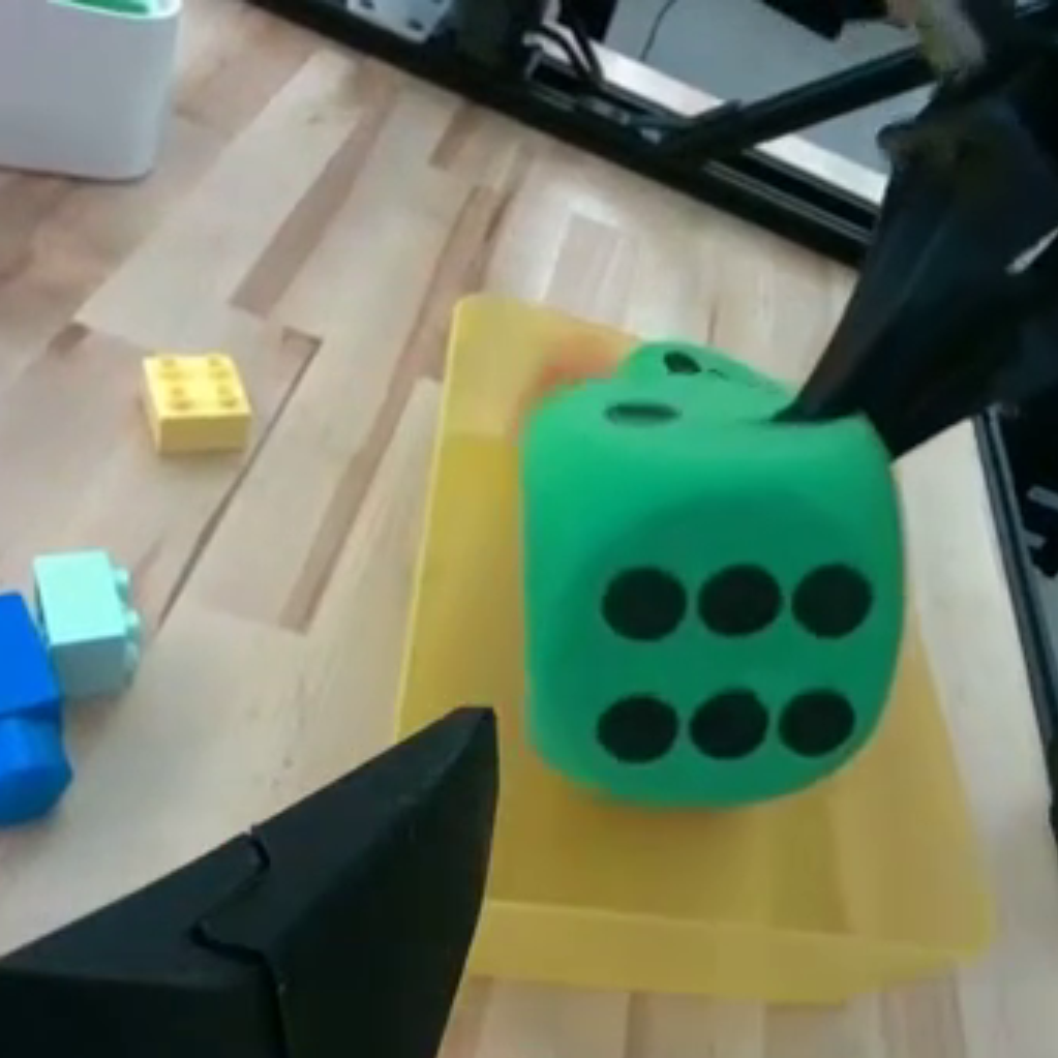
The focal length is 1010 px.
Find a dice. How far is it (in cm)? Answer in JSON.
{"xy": [712, 513], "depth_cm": 19.4}
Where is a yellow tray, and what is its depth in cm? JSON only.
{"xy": [808, 898], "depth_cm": 36.2}
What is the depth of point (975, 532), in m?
0.557
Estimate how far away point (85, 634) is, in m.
0.283
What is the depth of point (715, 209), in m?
0.682
